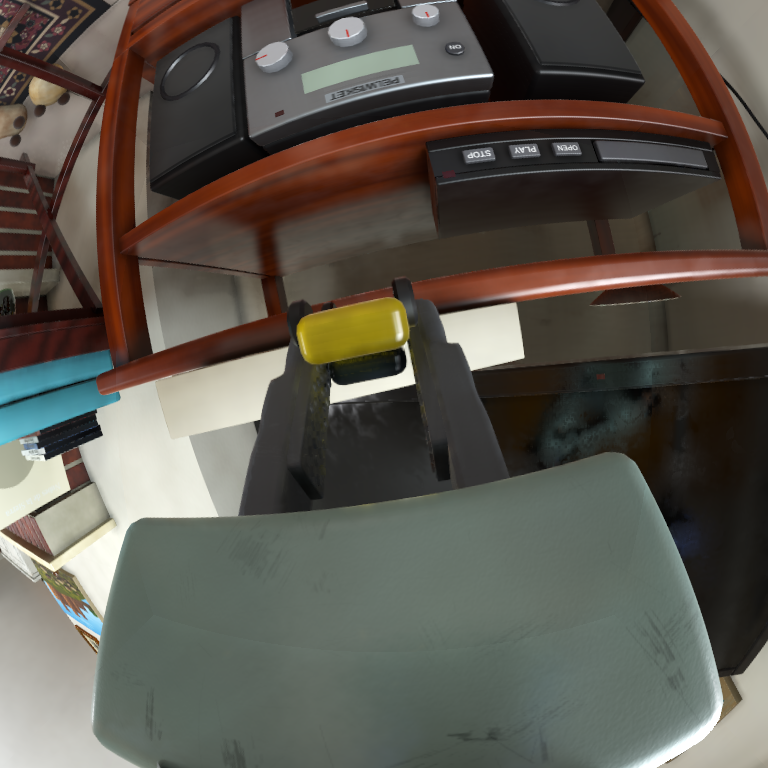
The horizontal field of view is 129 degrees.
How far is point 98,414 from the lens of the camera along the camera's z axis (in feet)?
2.21

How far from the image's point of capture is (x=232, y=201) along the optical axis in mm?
270

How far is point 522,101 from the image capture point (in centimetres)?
19.5

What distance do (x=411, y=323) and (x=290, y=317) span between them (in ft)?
0.10

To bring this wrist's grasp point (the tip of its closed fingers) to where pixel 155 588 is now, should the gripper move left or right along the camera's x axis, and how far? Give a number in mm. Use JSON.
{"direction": "left", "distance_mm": 26}

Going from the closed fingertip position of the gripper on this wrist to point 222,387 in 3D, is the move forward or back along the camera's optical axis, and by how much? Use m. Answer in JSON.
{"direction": "forward", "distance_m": 0.051}

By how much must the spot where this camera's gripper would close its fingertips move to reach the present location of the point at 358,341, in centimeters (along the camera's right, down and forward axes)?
(0.1, 2.0, -5.1)

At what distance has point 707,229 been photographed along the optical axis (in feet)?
1.45

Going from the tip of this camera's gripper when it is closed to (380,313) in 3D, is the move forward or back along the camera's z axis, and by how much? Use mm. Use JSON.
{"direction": "back", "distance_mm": 52}

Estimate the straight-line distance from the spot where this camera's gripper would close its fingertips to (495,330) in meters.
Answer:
0.11

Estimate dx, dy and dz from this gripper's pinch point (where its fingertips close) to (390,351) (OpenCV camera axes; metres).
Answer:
(0.009, 0.021, -0.033)

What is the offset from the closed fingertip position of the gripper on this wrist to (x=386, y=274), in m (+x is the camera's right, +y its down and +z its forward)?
(0.014, -0.237, 0.674)

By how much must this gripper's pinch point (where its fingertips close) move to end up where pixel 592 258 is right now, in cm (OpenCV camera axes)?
(15.0, -5.6, 6.2)

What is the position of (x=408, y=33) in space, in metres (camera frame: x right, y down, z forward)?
(0.026, -0.367, 0.221)

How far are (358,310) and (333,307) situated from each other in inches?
2.16

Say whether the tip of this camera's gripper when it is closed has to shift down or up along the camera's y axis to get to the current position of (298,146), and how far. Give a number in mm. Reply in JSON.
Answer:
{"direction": "up", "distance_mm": 169}

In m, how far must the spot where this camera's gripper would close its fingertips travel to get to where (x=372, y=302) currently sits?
0.05

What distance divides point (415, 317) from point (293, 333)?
3.2cm

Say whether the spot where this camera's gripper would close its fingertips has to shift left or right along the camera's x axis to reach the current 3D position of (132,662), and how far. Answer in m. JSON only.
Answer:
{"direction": "left", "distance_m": 0.028}

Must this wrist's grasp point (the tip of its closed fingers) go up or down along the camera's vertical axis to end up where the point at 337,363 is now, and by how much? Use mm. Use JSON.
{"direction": "down", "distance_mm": 24}
